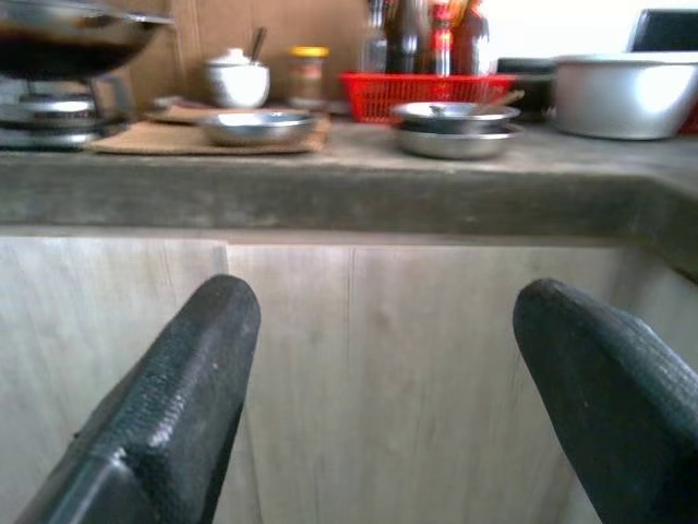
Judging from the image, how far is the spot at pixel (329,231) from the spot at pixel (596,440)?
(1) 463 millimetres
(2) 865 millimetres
1
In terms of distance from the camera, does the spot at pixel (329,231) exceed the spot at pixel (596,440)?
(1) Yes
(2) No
1
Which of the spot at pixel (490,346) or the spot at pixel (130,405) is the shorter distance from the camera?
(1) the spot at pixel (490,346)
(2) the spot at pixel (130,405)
2
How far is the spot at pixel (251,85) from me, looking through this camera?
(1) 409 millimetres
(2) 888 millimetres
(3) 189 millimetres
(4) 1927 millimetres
2
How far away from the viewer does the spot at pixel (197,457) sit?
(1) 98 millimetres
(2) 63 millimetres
2
